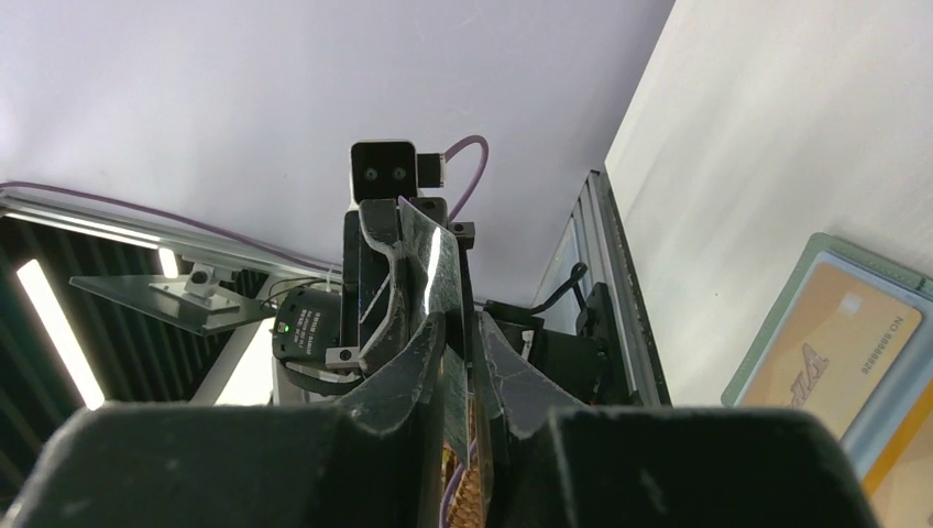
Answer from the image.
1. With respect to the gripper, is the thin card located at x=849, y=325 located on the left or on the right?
I'm going with right.
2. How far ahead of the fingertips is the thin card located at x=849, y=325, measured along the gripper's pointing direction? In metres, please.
Around 0.022 m forward.
